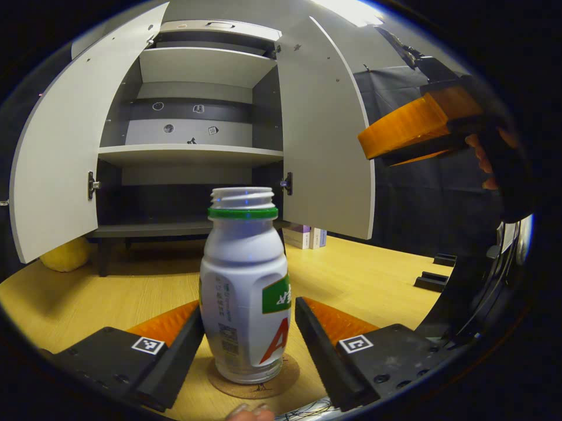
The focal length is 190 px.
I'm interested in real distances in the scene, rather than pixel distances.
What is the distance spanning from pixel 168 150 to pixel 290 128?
0.31m

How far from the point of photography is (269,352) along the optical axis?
0.309 ft

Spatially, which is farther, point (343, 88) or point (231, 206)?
point (343, 88)

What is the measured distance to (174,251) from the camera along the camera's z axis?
1.797 ft

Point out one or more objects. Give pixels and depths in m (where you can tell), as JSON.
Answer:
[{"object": "wooden counter", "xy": [111, 292], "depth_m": 0.234}, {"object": "cabinet", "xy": [193, 155], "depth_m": 0.410}, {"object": "round cork coaster", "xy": [249, 392]}]

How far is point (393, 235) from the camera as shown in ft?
3.00

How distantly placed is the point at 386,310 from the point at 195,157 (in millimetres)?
596

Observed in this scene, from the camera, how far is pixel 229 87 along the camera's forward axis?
2.059 ft

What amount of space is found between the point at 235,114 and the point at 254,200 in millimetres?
736

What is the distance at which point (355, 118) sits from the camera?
284 mm

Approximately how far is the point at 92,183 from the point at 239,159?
0.39 metres

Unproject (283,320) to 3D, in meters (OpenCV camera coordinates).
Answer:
(0.005, 0.077, 0.097)

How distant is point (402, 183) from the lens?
0.85 meters

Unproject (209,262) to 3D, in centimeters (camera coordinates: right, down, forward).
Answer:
(-3.7, 3.1, 8.9)

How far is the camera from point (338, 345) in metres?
0.07

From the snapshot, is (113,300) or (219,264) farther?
(113,300)

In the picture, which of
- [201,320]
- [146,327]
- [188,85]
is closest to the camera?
[146,327]

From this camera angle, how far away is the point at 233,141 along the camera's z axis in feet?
2.21
